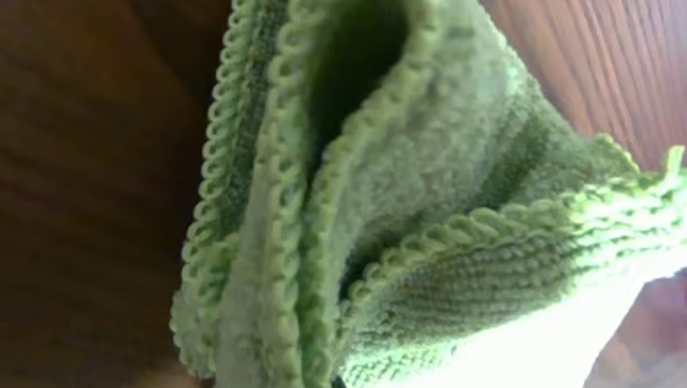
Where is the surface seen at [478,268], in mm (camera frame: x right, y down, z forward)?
(21, 12, 94)

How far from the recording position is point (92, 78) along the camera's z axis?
73 mm

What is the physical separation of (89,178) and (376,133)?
0.04m

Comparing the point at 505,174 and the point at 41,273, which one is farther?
the point at 505,174

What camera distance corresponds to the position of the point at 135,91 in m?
0.08

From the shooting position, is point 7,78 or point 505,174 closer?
point 7,78

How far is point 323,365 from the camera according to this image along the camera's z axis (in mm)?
66

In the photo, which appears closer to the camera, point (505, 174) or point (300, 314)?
point (300, 314)

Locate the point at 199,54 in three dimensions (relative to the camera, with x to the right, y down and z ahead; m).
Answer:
(-0.022, -0.021, 0.084)

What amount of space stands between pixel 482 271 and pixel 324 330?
0.120 feet

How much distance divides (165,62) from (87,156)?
0.057ft

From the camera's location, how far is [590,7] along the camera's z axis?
17.8cm

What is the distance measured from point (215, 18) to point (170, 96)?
13 mm

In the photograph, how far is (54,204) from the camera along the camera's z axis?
74 mm

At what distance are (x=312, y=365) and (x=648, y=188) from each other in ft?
0.21

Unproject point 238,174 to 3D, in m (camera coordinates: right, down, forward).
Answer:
(-0.016, -0.003, 0.083)

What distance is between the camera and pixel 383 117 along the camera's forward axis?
68mm

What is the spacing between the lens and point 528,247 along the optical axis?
9.4cm

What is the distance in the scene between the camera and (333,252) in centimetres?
7.0

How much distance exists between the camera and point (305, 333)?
0.217 ft
